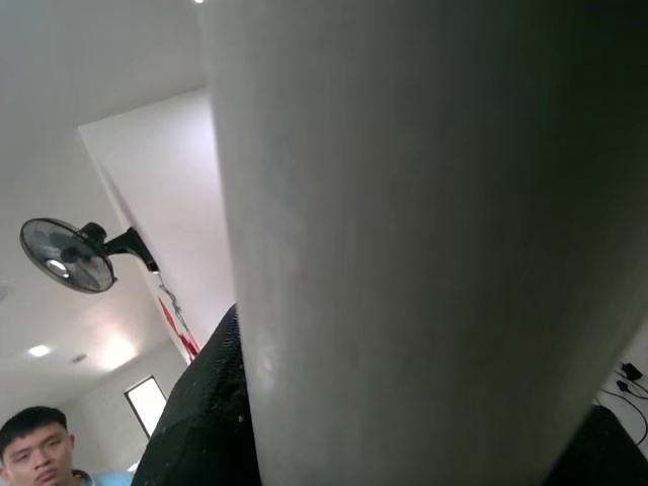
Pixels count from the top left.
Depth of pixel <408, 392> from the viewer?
Pixel <408, 392> appears at a camera distance of 5.4 centimeters.

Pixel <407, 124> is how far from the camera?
Pixel <407, 124> appears at a camera distance of 4.3 centimeters.

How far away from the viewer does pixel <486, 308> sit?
Pixel <486, 308> appears at a camera distance of 5.0 centimeters.

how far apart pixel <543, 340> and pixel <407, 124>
From pixel <543, 340> to pixel <407, 124> it is 3.3 centimeters.

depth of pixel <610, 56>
Pixel <610, 56> is at a depth of 4.1 centimeters.

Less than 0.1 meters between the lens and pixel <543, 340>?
Yes

